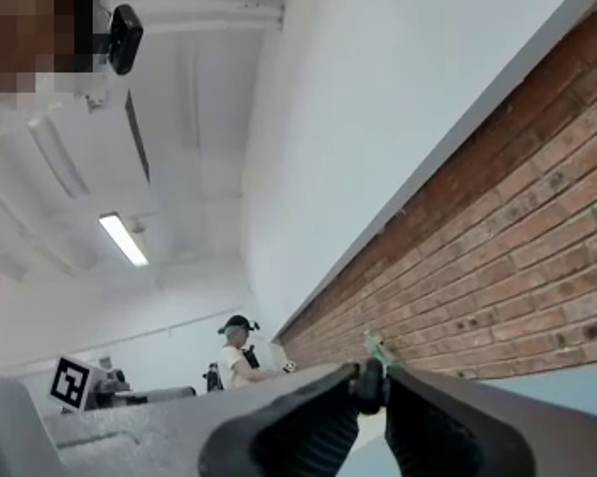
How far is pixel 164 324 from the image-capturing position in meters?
3.872

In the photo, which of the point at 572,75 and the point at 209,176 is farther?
the point at 209,176

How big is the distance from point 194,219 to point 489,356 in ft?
11.596

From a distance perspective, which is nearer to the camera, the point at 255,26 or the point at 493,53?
the point at 493,53

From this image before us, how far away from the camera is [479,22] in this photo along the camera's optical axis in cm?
34.5

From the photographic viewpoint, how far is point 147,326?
3.817 metres

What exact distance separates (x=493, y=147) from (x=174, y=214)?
344.1 cm

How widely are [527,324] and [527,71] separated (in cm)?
62.9

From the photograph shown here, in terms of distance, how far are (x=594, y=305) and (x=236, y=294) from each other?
4.344 m

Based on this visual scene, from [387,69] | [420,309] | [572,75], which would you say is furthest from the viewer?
[420,309]

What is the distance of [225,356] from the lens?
1.861m

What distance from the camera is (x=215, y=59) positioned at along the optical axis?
174.5cm

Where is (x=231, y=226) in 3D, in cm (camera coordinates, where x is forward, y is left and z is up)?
(386.7, 97.7, 17.2)

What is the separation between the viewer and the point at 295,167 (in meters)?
1.413

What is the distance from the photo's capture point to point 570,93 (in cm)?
29.6

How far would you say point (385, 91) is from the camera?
25.88 inches

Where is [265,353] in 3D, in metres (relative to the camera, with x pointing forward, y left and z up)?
(3.805, 0.551, -1.722)

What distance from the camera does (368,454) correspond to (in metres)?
0.611

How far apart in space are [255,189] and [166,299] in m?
2.708

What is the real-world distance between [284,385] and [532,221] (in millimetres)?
658

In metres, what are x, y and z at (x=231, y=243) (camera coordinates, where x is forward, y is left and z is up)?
(4.294, 1.085, -0.079)

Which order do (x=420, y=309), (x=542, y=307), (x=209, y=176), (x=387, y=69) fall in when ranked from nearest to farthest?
(x=542, y=307), (x=387, y=69), (x=420, y=309), (x=209, y=176)
